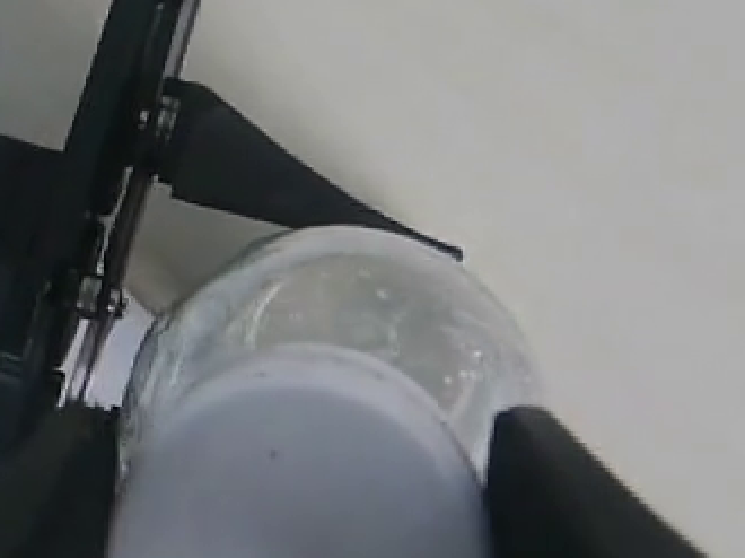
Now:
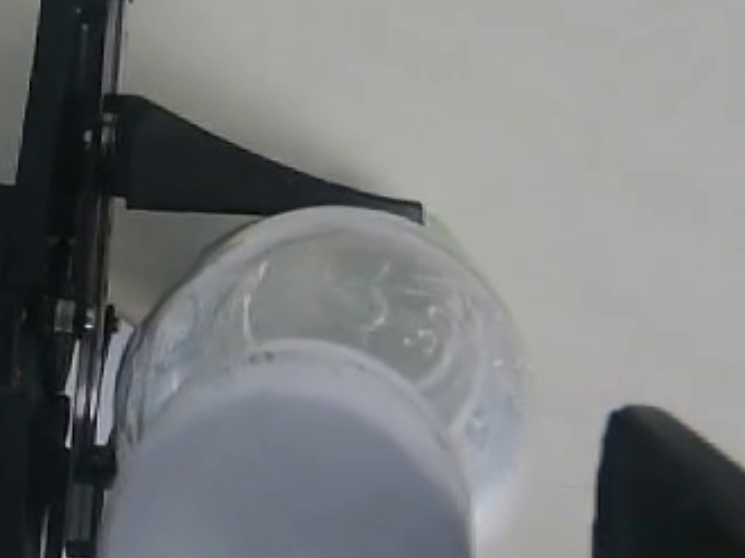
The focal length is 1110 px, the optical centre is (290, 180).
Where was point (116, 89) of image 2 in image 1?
[179, 74]
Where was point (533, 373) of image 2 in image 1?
hidden
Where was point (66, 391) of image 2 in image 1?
[63, 368]
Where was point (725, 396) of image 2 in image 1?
[708, 497]
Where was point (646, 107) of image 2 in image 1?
[685, 194]
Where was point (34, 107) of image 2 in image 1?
[96, 77]
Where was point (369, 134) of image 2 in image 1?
[403, 166]
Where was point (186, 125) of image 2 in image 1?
[245, 125]
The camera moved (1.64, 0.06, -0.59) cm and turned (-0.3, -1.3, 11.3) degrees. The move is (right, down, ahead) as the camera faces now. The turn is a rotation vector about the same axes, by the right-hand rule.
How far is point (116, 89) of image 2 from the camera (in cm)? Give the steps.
Same point in image 1: (179, 74)
Lens distortion: small
Without the rotation = (179, 74) rotated by (0.3, 1.3, -11.3) degrees = (185, 90)
Shift in x = 185 - 116 = 69 px
Pixels from centre = 185 - 290 = -105 px
Depth = (focal length × move right - pixels from centre × move ahead) / shift = (1110 × 1.64 - (-105) × (-0.59)) / 69 = (1820.4 - 61.95) / 69 = 1758.45 / 69 = 25.5 cm
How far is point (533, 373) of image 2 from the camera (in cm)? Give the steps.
Same point in image 1: hidden, so can't triangulate
Estimated depth ≈ 34.2 cm
